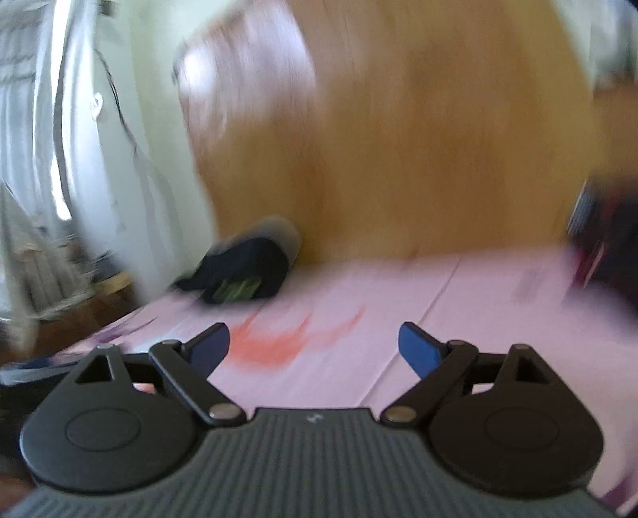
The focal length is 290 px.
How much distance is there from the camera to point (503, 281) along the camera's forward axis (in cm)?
27.4

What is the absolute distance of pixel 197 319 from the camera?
0.40 meters

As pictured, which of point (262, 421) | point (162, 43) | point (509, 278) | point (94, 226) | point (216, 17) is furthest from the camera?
point (94, 226)

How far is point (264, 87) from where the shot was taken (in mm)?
454

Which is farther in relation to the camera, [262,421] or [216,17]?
[216,17]

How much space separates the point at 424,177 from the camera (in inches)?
15.02

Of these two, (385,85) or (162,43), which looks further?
(162,43)

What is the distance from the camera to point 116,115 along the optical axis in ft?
1.98

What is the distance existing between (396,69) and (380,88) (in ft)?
0.13

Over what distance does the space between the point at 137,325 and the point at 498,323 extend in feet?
1.67

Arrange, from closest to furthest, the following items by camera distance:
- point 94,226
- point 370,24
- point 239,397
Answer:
1. point 239,397
2. point 370,24
3. point 94,226

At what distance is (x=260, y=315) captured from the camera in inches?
14.32

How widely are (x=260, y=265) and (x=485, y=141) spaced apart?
35.7 cm

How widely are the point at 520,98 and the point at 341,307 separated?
35.8 cm

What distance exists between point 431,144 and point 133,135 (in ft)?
2.38

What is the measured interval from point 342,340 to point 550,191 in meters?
0.33

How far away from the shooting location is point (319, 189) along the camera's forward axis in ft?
1.57

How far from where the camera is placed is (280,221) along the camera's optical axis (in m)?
0.54

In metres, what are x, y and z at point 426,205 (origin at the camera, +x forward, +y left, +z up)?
(0.393, -0.166, 0.069)

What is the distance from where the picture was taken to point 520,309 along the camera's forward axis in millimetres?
214

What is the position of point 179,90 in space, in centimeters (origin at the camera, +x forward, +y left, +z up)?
(55.5, 30.1, 37.6)

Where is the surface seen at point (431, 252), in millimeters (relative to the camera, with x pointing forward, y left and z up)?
(410, -179, 2)
